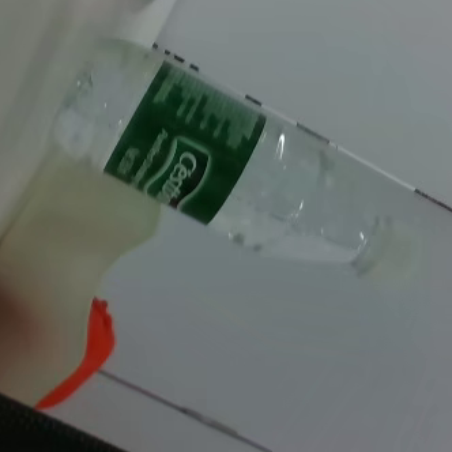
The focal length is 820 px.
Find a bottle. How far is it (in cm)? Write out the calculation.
Position in the image: (225, 177)
Edge pixels: (75, 84), (409, 257)
Span in the image = √((409 − 75)² + (257 − 84)²) = 376 px
True span ≈ 16.9 cm
Depth = focal length × true span ÷ span in the image = 820 × 16.9 ÷ 376 = 36.9 cm
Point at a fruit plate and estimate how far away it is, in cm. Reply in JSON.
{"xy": [71, 232], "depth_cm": 38.4}
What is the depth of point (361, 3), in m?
0.835
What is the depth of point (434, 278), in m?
0.878
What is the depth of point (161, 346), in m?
0.656
